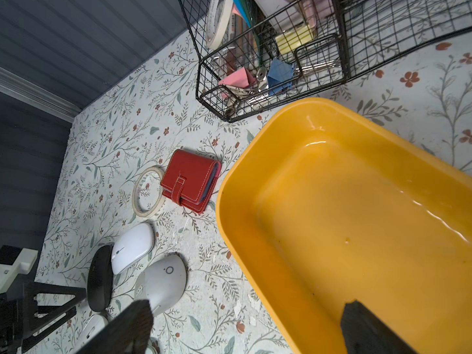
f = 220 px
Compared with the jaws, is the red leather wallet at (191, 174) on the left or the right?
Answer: Left.
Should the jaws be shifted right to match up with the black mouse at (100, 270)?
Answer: No.
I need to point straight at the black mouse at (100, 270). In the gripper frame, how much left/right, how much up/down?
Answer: Left: 27.7 cm / down: 22.4 cm.
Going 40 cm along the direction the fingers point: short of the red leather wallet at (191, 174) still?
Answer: No.
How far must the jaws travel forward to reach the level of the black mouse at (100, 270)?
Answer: 23.5 cm.
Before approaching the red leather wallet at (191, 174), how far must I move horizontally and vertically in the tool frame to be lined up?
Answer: Left: 9.0 cm / down: 4.7 cm.
